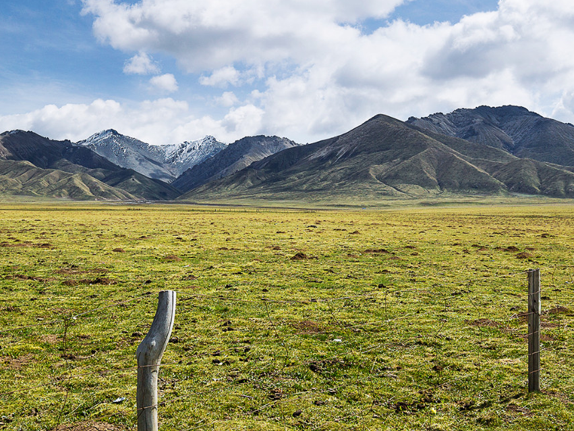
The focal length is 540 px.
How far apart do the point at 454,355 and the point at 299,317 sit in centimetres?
617

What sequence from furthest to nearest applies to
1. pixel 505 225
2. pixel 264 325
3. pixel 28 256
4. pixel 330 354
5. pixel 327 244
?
1. pixel 505 225
2. pixel 327 244
3. pixel 28 256
4. pixel 264 325
5. pixel 330 354

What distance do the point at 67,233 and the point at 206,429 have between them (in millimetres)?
51776

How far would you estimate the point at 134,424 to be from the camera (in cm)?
1142

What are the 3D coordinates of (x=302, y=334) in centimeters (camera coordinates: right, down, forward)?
(46, 388, 1834)

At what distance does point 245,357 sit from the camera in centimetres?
1585

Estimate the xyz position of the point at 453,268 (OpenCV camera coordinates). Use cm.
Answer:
(992, 309, 3320)

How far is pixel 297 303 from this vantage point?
22988mm

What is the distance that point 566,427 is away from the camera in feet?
37.4

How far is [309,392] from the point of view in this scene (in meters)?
13.3

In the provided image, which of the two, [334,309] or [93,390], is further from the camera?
[334,309]

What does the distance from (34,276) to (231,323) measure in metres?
15.0

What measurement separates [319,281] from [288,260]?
7834 mm

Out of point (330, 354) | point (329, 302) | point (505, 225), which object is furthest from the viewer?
point (505, 225)

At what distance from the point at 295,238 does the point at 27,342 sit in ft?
118

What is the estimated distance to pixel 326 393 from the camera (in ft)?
43.5

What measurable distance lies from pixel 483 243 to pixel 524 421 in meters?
39.5

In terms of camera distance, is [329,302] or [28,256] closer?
[329,302]

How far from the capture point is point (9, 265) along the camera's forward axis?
32849 mm

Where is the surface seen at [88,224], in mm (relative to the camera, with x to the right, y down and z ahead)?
(-27515, 1146, 73488)

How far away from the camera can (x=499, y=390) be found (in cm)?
1330

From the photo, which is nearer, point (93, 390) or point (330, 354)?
point (93, 390)

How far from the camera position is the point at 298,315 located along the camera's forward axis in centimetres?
2078
